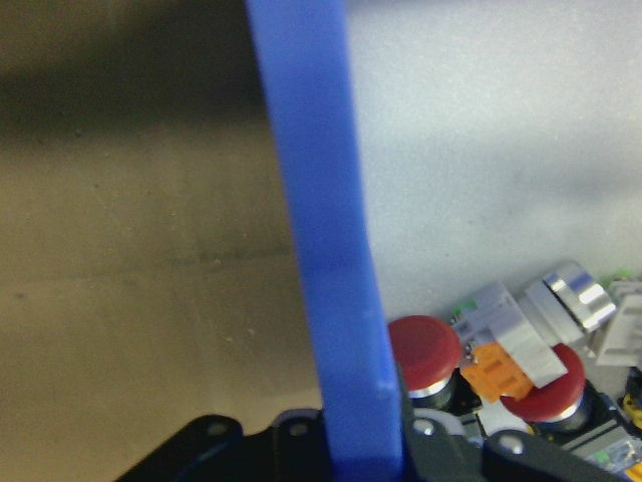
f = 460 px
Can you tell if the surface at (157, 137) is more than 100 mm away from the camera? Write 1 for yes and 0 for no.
1
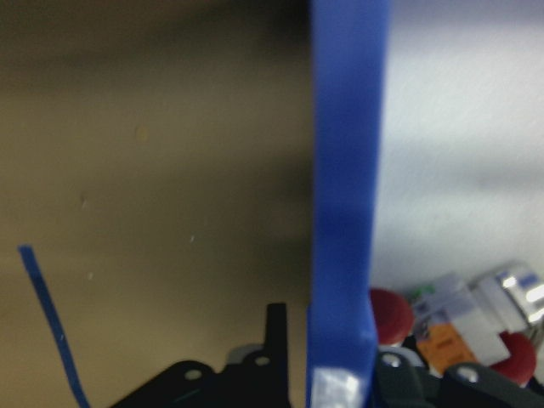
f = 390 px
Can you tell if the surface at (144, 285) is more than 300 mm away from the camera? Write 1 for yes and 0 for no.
0
